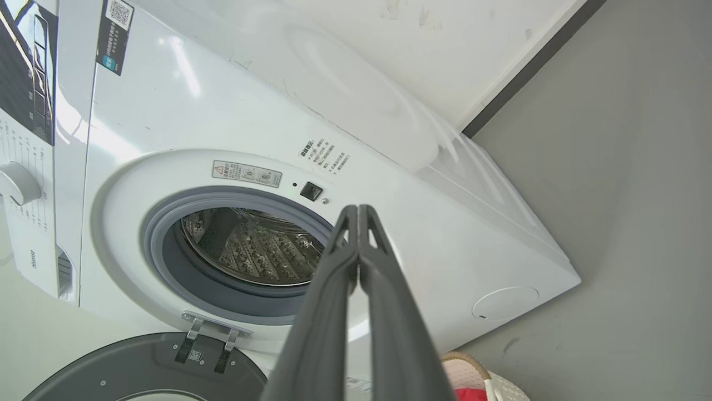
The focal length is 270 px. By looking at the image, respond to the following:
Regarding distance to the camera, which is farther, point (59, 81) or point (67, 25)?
point (59, 81)

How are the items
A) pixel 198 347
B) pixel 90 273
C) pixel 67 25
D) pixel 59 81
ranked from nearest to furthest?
pixel 67 25, pixel 59 81, pixel 90 273, pixel 198 347

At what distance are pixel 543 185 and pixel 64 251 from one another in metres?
0.916

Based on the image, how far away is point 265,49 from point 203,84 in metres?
0.098

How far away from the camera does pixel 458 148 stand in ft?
2.020

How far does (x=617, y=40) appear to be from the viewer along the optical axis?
23.78 inches

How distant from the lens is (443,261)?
40.5 centimetres

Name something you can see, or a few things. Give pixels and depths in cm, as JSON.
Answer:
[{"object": "washing machine", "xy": [445, 234], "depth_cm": 37.1}]

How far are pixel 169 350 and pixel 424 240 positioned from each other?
1.650ft

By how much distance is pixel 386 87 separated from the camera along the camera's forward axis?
2.039 ft

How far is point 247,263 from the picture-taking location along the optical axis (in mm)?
706

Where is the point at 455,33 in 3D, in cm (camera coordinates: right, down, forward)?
(27.3, -44.2, 73.9)

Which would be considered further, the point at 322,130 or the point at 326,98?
the point at 326,98

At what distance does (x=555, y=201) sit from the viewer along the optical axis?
1.885 ft

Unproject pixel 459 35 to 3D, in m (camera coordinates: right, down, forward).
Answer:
(0.287, -0.437, 0.742)

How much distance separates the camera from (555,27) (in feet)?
2.330

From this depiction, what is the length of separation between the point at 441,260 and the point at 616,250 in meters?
0.307

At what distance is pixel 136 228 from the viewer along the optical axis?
0.400 m
